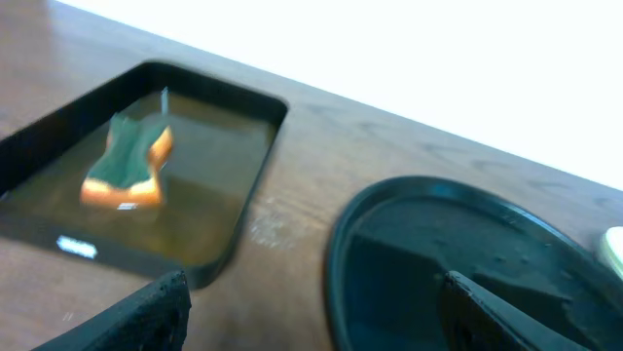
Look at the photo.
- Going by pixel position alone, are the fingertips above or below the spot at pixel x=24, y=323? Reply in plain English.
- In the image, the fingertips are above the spot at pixel x=24, y=323.
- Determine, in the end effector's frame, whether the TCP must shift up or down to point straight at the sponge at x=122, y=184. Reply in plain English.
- It's down in the gripper's frame.
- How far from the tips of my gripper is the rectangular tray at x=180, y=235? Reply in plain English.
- It's 19.5 cm.
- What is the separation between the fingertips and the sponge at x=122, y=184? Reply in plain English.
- roughly 21.9 cm
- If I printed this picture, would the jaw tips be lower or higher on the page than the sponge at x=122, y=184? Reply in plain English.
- The jaw tips are lower in the picture.
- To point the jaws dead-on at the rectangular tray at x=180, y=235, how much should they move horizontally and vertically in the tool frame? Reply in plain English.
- Go 10.8 cm left and 8.4 cm down.
